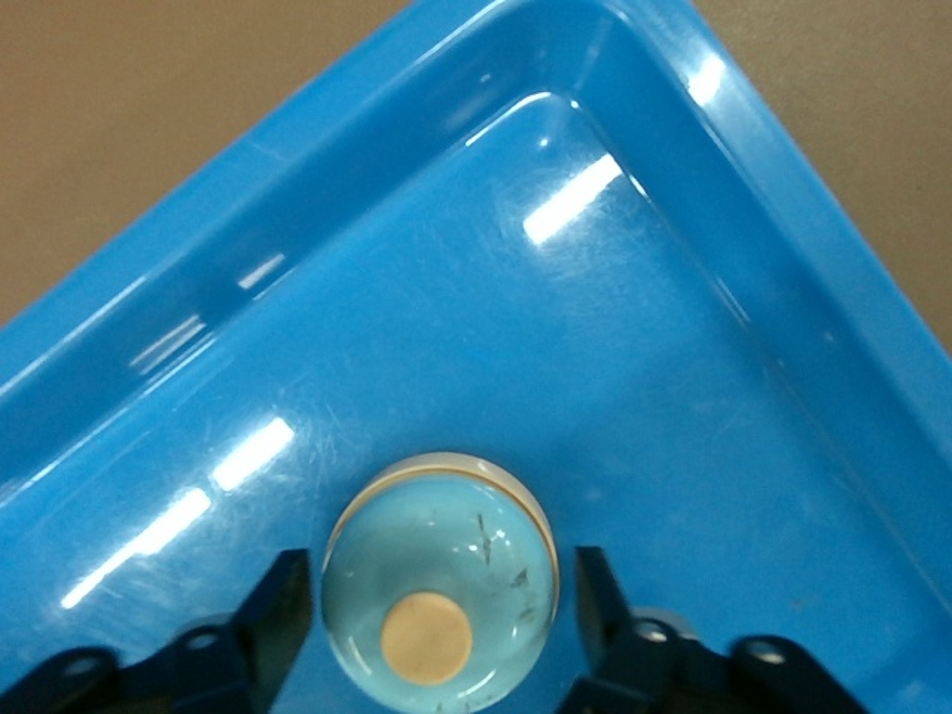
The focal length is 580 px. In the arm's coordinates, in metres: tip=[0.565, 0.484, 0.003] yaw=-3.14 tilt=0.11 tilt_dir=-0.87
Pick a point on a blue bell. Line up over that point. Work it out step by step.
Blue bell: pixel (441, 582)
Spot straight below the gripper: (441, 568)
Offset right in the picture ~ 0.005 m
Offset up in the picture ~ 0.011 m, ignoring height (the point only appears below the landing spot because of the viewpoint)
Picture right, in the arm's axes = (cos(yaw), sin(yaw)) = (cos(-3.14), sin(-3.14)) = (-1.000, -0.002)
Picture up, in the arm's axes = (-sin(yaw), cos(yaw)) = (0.002, -1.000)
Move = offset right * picture right + offset up * picture up = 0.005 * (-1.000, -0.002) + 0.011 * (0.002, -1.000) = (-0.005, -0.011) m
Target = tip + move = (0.565, 0.484) + (-0.005, -0.011) = (0.560, 0.473) m
Length of the move = sqrt((-0.005)**2 + (-0.011)**2) = 0.012 m
Lined up to begin with (within 0.02 m)? 0.012 < 0.02, so yes
